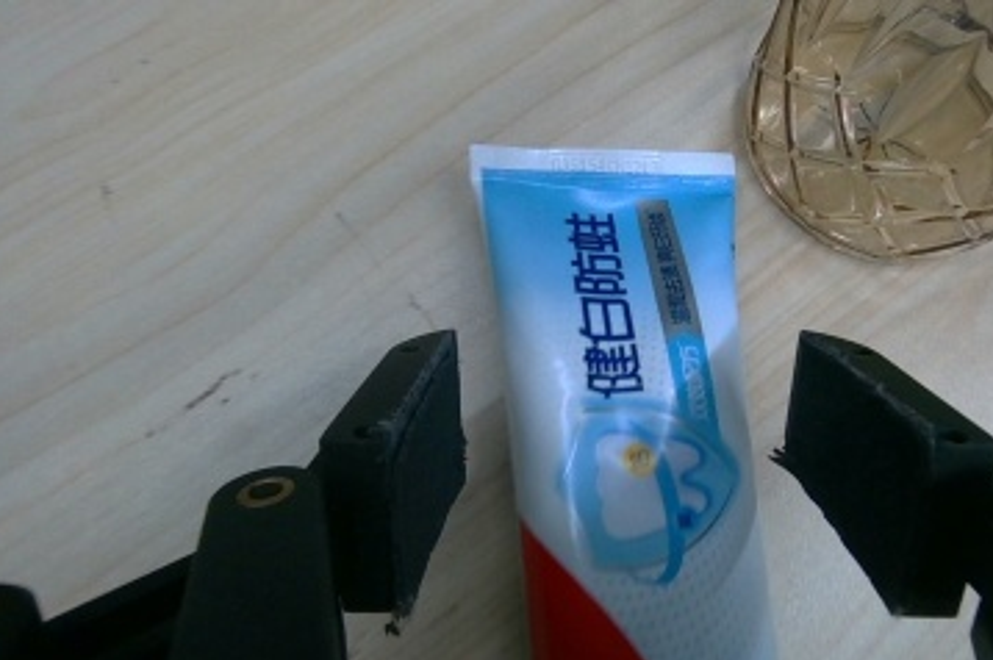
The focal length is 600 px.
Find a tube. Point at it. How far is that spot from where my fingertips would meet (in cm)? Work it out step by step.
Where the fingertips would meet: at (625, 373), depth ≈ 11.4 cm
Tube: at (625, 403), depth ≈ 10.7 cm
Forward = object depth - fingertip depth = 10.7 - 11.4 = -0.7 cm
Right of the fingertips ≈ -0.1 cm
Down from the fingertips ≈ 0.5 cm
Distance = √(forward² + right² + down²) = √((-0.7)² + (-0.1)² + 0.5²) = 0.9 cm
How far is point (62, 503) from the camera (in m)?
0.116
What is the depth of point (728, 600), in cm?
10.1
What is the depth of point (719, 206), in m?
0.129
